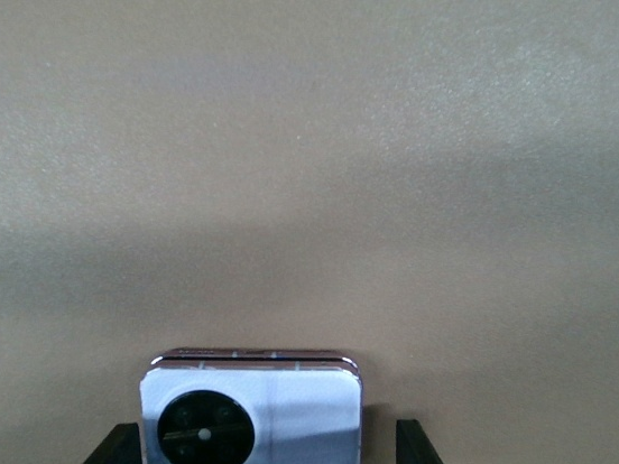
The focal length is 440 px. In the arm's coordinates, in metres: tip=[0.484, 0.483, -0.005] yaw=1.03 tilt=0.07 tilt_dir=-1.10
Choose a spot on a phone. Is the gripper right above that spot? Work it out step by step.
Phone: at (256, 449)
Spot straight below the gripper: (269, 428)
Error right in the picture ≈ -0.001 m
Error up in the picture ≈ 0.006 m (measured parallel to the ground, though from here the point appears below the landing spot)
Picture right, in the arm's axes = (cos(yaw), sin(yaw)) = (cos(1.03), sin(1.03)) = (0.515, 0.857)
Picture up, in the arm's axes = (-sin(yaw), cos(yaw)) = (-0.857, 0.515)
Move = error right * picture right + error up * picture up = -0.001 * (0.515, 0.857) + 0.006 * (-0.857, 0.515) = (-0.006, 0.002) m
New position = tip + move = (0.484, 0.483) + (-0.006, 0.002) = (0.478, 0.485) m
Distance to move = sqrt((-0.006)^2 + 0.002^2) = 0.006 m
Lined up (within 0.02 m)? 0.006 < 0.02, so yes
